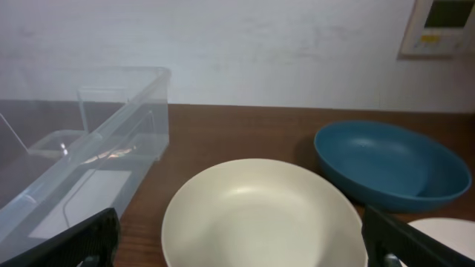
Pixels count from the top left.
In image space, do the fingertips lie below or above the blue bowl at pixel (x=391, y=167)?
Below.
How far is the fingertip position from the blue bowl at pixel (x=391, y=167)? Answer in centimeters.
~40.0 centimeters.
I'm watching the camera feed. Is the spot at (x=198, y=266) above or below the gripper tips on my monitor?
Below.
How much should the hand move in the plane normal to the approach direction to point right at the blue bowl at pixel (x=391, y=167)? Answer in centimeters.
Right 25.8 centimeters / down 14.8 centimeters.
